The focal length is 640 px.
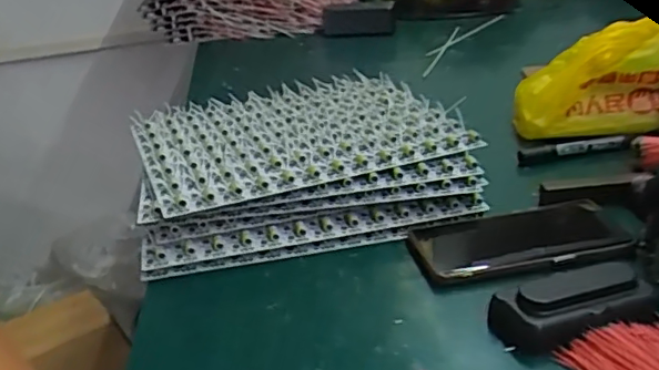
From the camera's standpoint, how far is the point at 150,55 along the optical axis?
4.211 ft

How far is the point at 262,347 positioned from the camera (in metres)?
0.42

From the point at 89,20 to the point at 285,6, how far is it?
0.45m

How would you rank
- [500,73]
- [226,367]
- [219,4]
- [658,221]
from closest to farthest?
[226,367], [658,221], [500,73], [219,4]

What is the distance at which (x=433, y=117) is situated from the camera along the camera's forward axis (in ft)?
2.05

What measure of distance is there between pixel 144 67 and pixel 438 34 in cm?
61.0

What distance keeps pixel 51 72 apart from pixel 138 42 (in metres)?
0.30

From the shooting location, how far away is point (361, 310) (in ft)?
1.46

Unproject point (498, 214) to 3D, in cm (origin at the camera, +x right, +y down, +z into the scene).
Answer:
(14.2, 2.5, 53.6)

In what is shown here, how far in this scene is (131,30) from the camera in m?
1.27

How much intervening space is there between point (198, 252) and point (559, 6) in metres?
0.90

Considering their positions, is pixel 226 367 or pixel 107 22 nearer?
pixel 226 367

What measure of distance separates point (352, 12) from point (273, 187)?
65.7 centimetres

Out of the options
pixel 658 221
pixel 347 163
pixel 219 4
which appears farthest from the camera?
pixel 219 4

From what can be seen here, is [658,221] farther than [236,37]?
No

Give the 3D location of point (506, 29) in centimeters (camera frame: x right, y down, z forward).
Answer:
(30.4, -26.8, 109.7)

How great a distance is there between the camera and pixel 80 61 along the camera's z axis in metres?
1.40

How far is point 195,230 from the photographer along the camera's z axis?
0.52m

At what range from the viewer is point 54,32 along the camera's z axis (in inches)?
55.76

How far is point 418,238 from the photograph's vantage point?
53.0cm

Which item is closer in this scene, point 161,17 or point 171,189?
point 171,189

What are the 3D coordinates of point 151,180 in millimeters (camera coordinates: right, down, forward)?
(-156, -4, 559)

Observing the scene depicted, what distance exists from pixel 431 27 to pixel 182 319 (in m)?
0.81
